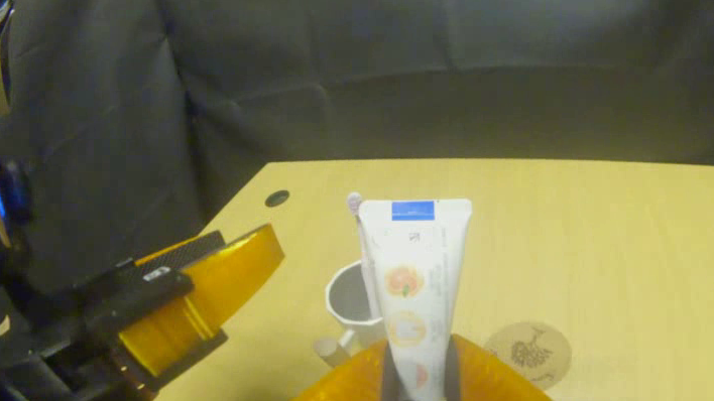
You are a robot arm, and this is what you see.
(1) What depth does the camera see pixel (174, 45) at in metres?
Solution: 0.748 m.
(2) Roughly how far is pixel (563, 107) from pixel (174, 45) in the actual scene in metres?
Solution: 1.022 m.
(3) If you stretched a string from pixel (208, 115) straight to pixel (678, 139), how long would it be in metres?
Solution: 1.157 m.
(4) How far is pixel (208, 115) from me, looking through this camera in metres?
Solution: 0.860 m.
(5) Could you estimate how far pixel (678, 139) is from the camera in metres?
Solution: 0.369 m.
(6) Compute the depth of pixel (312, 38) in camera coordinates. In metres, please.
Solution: 0.622 m.
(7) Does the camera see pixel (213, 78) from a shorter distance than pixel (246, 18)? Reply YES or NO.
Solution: NO.
